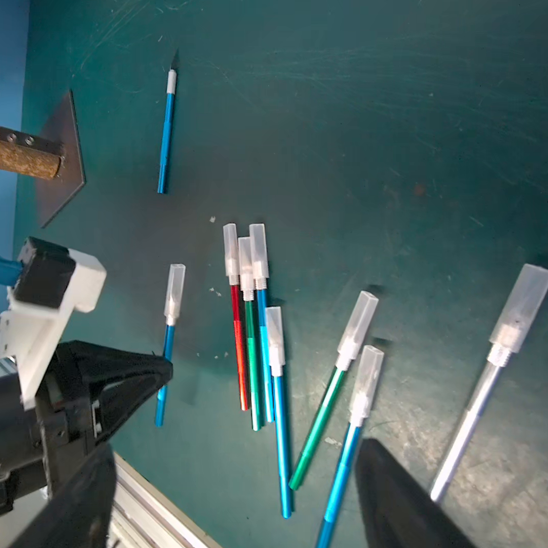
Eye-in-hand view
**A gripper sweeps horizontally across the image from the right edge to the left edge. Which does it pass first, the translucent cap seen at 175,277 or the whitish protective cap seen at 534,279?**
The whitish protective cap

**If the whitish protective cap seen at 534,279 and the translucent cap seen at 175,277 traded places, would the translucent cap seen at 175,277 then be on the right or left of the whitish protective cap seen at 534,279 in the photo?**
Right

